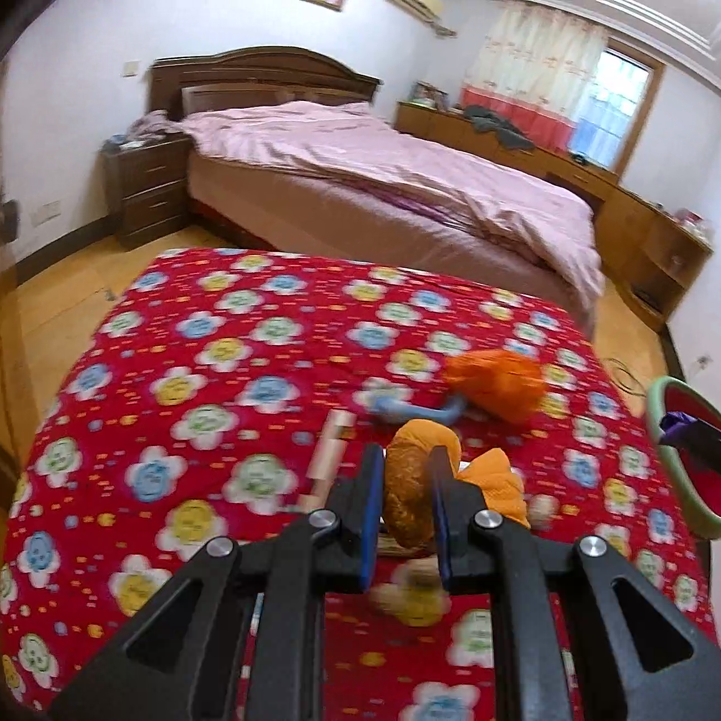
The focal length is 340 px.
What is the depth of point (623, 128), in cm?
232.2
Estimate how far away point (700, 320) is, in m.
1.555
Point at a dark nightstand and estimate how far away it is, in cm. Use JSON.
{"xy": [148, 183], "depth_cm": 107.8}
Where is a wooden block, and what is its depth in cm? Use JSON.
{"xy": [331, 454], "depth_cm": 20.4}
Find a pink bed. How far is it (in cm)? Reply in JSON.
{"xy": [387, 166], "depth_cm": 104.7}
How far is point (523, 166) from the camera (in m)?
2.661
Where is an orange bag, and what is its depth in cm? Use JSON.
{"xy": [495, 382], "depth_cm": 24.1}
